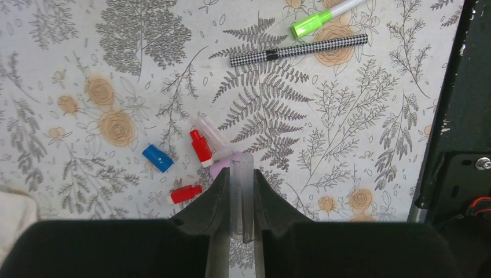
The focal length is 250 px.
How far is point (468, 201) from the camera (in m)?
0.276
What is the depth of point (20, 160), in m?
0.280
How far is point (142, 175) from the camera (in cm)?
28.3
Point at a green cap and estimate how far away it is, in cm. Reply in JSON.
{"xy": [312, 22], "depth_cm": 22.1}
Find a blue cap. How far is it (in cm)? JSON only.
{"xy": [161, 160], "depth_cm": 26.3}
